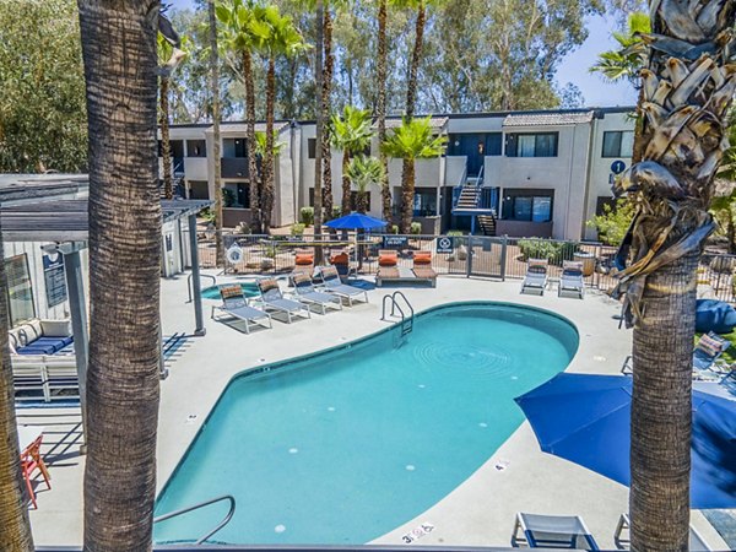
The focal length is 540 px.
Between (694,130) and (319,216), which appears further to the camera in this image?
(319,216)

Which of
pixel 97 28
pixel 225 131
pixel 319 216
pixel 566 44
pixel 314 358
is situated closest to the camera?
pixel 97 28

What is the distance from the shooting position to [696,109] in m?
3.02

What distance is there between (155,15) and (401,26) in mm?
45167

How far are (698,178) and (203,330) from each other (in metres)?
12.6

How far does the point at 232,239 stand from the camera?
2173cm

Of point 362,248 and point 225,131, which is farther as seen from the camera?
point 225,131

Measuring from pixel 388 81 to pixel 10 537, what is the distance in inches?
1989

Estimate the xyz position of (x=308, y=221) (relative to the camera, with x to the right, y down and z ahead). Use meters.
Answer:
(-3.64, -3.34, 33.19)

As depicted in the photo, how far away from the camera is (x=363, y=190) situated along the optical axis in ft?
88.5

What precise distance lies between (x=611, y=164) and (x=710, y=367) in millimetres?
18046

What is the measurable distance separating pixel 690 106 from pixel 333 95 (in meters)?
49.5

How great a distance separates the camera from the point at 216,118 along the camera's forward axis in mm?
21062

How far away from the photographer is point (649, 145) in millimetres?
3227

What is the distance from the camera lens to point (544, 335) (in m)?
15.8

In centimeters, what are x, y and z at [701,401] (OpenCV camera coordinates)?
(401, 151, 653)

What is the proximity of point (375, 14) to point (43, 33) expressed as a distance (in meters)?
25.7

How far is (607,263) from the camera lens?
2108cm

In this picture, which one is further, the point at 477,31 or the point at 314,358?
the point at 477,31

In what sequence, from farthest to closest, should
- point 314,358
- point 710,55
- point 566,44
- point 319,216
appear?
point 566,44, point 319,216, point 314,358, point 710,55

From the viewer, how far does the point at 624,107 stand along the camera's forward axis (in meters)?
26.0

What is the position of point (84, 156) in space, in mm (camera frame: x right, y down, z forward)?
(-13801, -5812, 26328)

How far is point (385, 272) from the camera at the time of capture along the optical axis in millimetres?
19484
